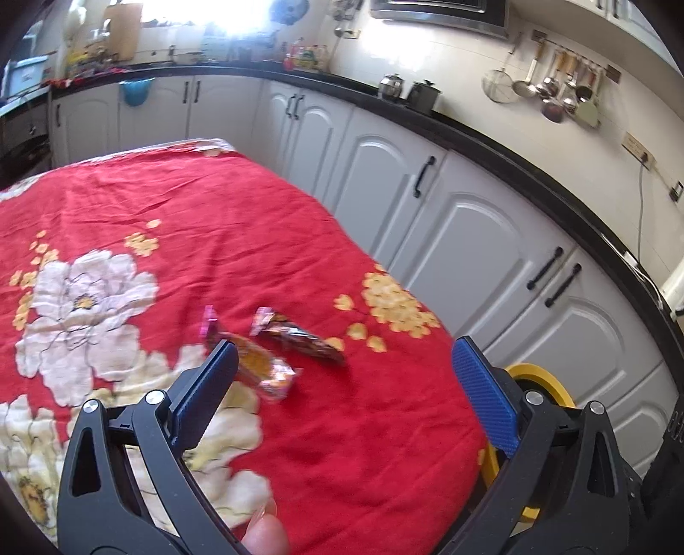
Operator: What is the distance between the camera and the point at (262, 54)? Use cm. Use a full sentence.
Robot: Measured from the camera, the point at (262, 54) is 131.9 centimetres away.
Operator: How far back from the point at (194, 435) is the point at (314, 337) along the optical axis? Use cm. Use a full sentence.
Robot: Seen from the camera, the point at (314, 337) lies further off than the point at (194, 435) by about 14.4 centimetres.
Operator: How much distance separates the camera from the point at (280, 338)? Use cm. Use a full sentence.
Robot: Relative to the camera, the point at (280, 338) sits at a depth of 19.8 centimetres.
Operator: dist the point at (314, 337) to the point at (280, 338)? Use cm. Use a full sentence.
Robot: The point at (280, 338) lies at a distance from the point at (314, 337) of about 2.8 centimetres.
Operator: Please report the distance between the lens and the point at (238, 86). Use cm. Use a full sentence.
Robot: The point at (238, 86) sits 111.7 centimetres from the camera.
Operator: Which is closer to where the photo was taken from, the point at (503, 86) or the point at (491, 216)? Use a full sentence.
Robot: Depth-wise, of the point at (503, 86) and the point at (491, 216), the nearer is the point at (491, 216).
Operator: How far do you reckon the point at (503, 86) is from the point at (194, 435)? Use cm. Use a full sentence.
Robot: The distance from the point at (503, 86) to the point at (194, 435) is 131.4 centimetres.
Operator: In the actual world, the point at (491, 216) is how far from the point at (262, 54)? Use cm. Use a full sentence.
Robot: The segment joining the point at (491, 216) and the point at (262, 54) has a length of 184.6 centimetres.
